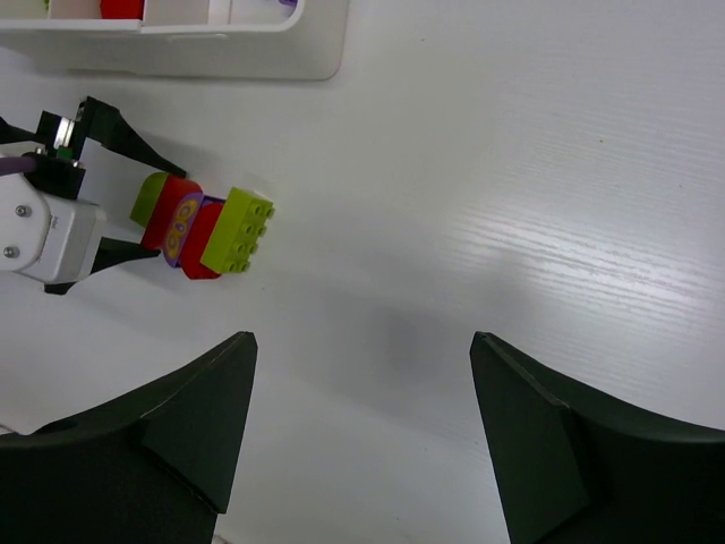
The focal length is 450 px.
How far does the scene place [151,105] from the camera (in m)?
0.381

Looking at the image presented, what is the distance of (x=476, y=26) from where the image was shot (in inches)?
11.91

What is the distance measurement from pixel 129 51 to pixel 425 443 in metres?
0.356

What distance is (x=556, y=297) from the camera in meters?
0.292

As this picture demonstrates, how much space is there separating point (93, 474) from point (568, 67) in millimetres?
325

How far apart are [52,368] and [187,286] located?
0.580ft

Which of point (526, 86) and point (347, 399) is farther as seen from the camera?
point (347, 399)

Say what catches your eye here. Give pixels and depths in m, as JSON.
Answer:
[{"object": "white tray", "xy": [228, 51], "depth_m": 0.293}, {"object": "desk", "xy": [510, 170], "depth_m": 0.299}]

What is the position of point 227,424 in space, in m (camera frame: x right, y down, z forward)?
(-0.038, 0.039, 0.117)

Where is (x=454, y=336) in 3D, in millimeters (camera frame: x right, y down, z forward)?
(59, 41, 312)

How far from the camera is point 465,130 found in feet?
1.005

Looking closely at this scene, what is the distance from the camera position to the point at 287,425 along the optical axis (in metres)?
0.352

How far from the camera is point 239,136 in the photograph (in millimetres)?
357

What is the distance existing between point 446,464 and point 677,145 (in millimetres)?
256

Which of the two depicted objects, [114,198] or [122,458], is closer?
[122,458]

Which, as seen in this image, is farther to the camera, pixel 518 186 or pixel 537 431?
pixel 518 186

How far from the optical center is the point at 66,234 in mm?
206

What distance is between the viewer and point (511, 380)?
109 mm
